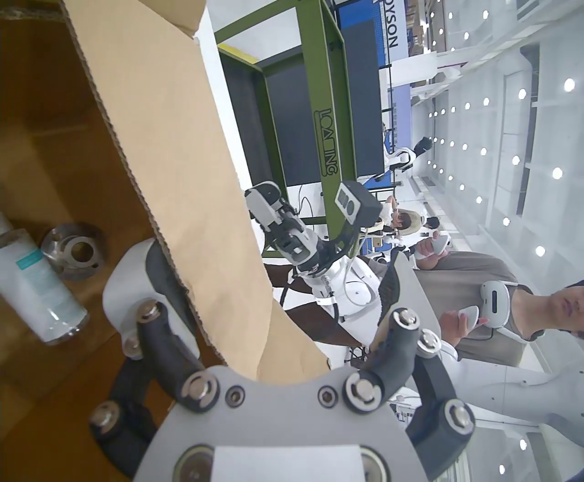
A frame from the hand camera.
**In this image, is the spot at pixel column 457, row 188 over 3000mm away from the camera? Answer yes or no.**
yes

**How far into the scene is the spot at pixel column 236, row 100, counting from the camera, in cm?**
around 76.7cm

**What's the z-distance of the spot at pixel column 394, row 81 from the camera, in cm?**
around 436.7cm

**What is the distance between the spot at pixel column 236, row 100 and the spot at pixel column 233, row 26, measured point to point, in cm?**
around 24.9cm

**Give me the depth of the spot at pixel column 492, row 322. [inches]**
around 26.8in

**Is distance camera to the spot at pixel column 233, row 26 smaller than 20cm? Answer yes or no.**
no

